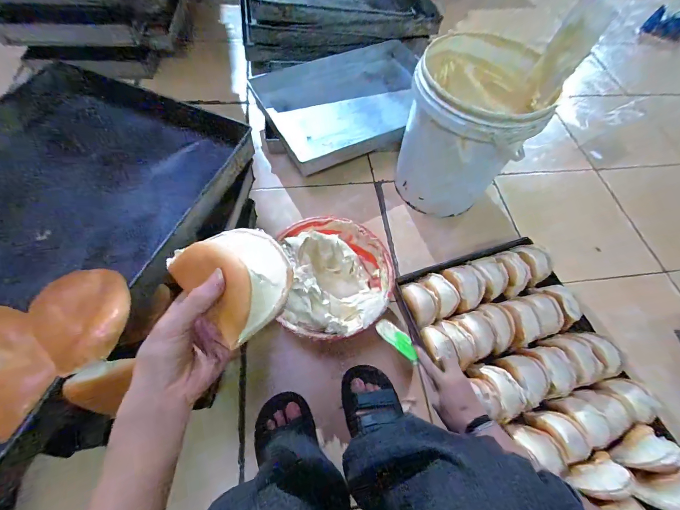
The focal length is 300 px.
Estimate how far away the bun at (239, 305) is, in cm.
28.3
